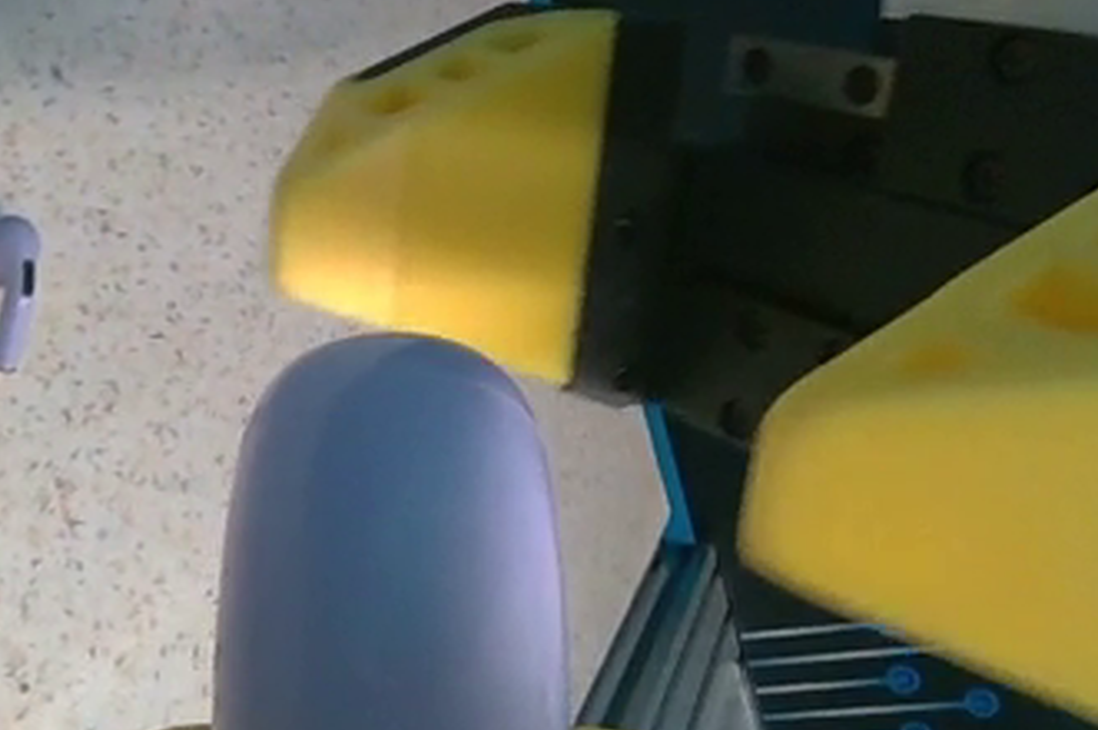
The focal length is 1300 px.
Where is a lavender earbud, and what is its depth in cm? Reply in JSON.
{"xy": [1, 253], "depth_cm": 27.0}
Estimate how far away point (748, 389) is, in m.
0.199
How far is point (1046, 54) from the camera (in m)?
0.158
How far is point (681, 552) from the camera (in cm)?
73.4
